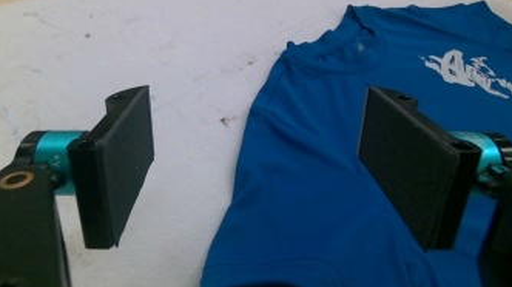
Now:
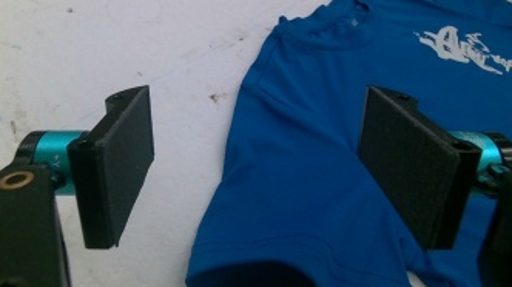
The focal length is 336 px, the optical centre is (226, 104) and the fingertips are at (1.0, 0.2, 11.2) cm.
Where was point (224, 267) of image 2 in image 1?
out of view
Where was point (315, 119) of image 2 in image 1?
[322, 143]
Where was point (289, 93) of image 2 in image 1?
[296, 117]
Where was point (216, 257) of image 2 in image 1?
[227, 278]
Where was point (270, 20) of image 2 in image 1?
[278, 45]
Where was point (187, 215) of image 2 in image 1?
[198, 236]
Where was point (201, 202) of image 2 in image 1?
[211, 224]
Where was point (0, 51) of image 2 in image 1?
[22, 75]
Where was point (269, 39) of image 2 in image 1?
[277, 63]
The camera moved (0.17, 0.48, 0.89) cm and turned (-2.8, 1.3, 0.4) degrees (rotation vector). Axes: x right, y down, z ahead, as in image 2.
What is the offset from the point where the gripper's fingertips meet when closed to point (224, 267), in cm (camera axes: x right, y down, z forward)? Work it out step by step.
Match in image 1: out of view, so can't triangulate
Estimated depth ≈ 16.3 cm
Right of the camera = (x - centre x) × depth / focal length = (224 - 226) × 16.3 / 336 = -0.1 cm
Down from the camera = (y - centre y) × depth / focal length = (267 - 104) × 16.3 / 336 = 7.9 cm
From the fingertips = (right, down, depth) - fingertips = (-0.1, 7.9, 16.3) - (1.0, 0.2, 11.2) = (-1.1, 7.7, 5.1) cm
Between the fingers? no
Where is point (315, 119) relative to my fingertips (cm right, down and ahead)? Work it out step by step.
Match in image 1: (322, 143)
Lens distortion: small
Corrected for the turn = (322, 143) rotated by (2.8, -1.3, -0.4) degrees = (314, 126)
Disparity in y = 126 - 119 = 7 px, too small to triangulate
Estimated depth ≈ 23.0 cm
Right of the camera = (x - centre x) × depth / focal length = (315 - 226) × 23.0 / 336 = 6.1 cm
Down from the camera = (y - centre y) × depth / focal length = (119 - 104) × 23.0 / 336 = 1.0 cm
From the fingertips = (right, down, depth) - fingertips = (6.1, 1.0, 23.0) - (1.0, 0.2, 11.2) = (5.1, 0.8, 11.8) cm
Between the fingers? no
